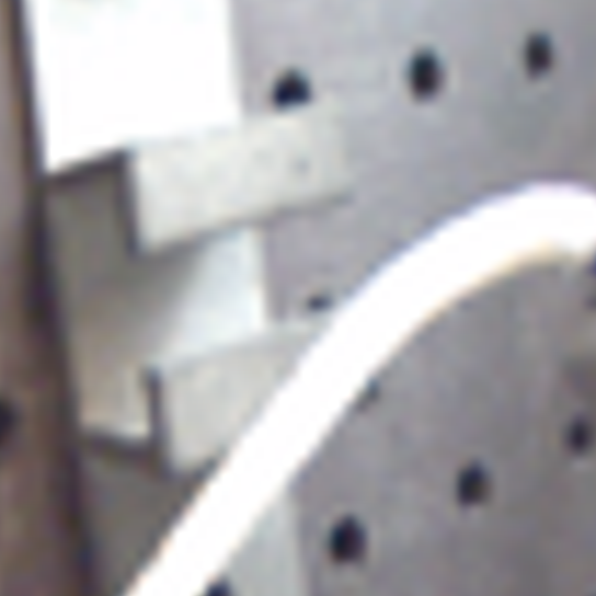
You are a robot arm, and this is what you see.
### Which object has the greater depth, pixel 74,257 or pixel 418,177? Tell me briefly.
Looks like pixel 418,177.

### Work out how far pixel 464,361 is from the camera's viewpoint. Tell me briefly.
Roughly 7.3 inches.

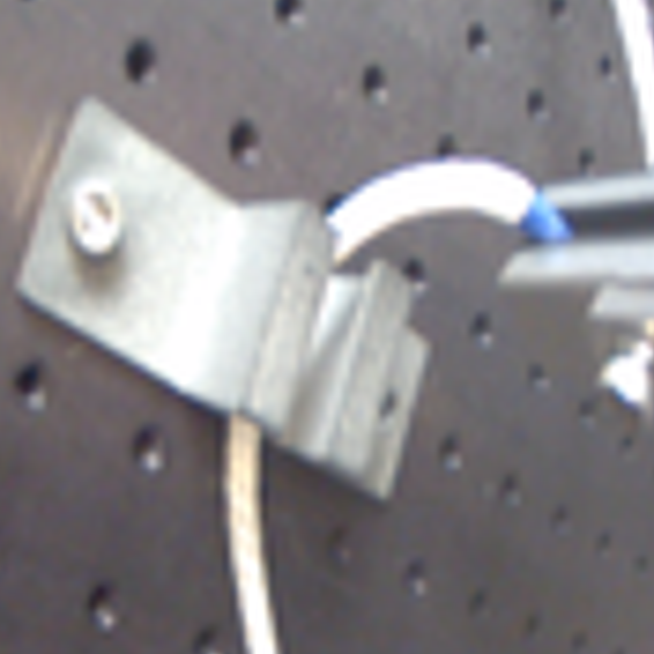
### Which object has the greater depth, pixel 516,33 or the black perforated desk at 115,18? Tell me briefly.
Looks like pixel 516,33.

### Work out how far the bent metal clip at 248,315 is from the camera's viewpoint. Tell me briefly.
Roughly 5.2 inches.

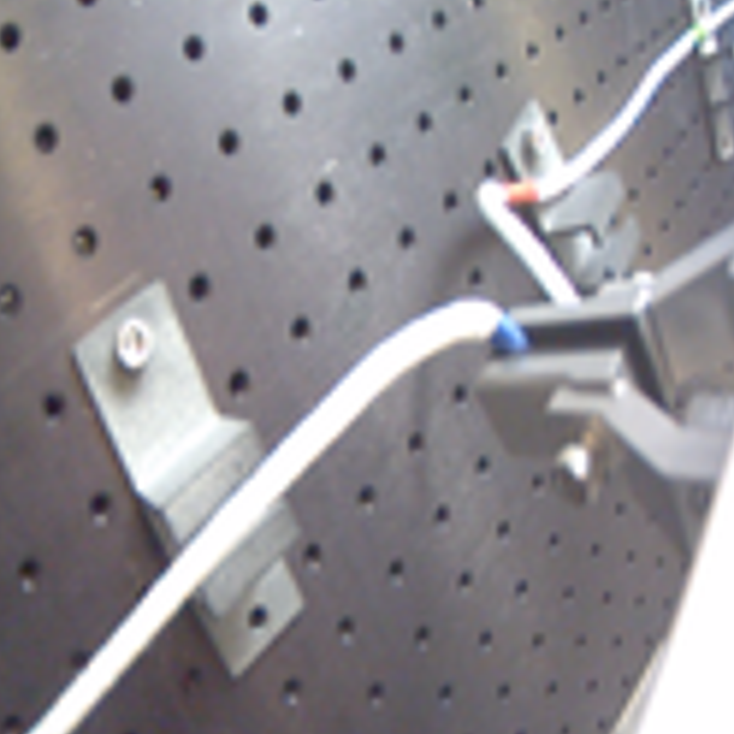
### Which object has the greater depth, pixel 482,97 or pixel 346,145? Tell me briefly.
Looks like pixel 482,97.

### Work out how far pixel 8,68 is from the camera's viewpoint. Tell me briefly.
Roughly 5.6 inches.

